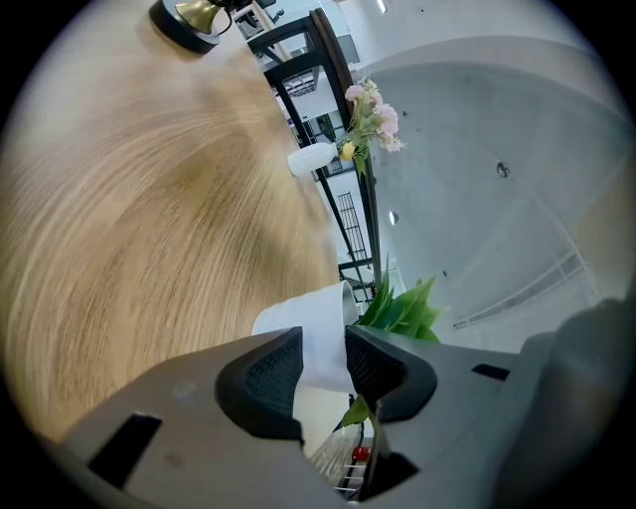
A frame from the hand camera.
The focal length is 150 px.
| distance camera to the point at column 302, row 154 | 32.1 cm. |
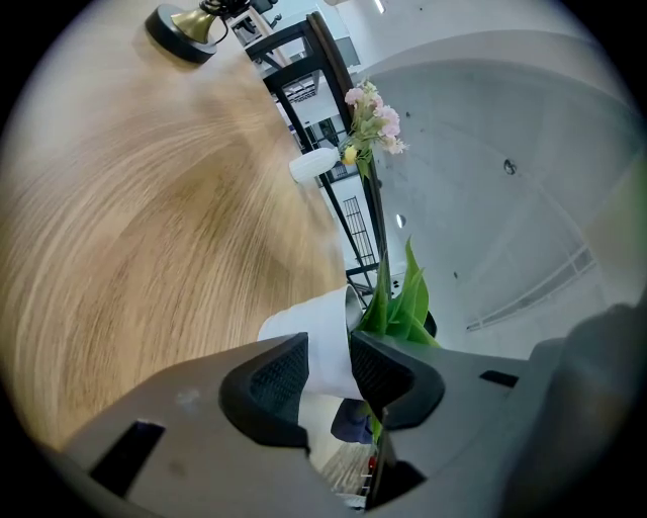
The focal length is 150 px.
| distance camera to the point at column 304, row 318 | 12.5 cm. |
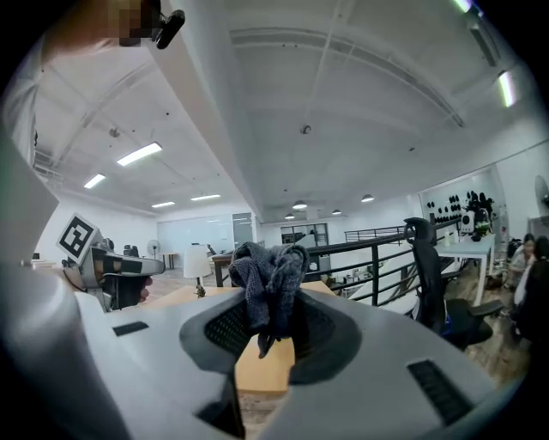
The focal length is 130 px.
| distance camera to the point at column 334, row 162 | 377.9 cm. |
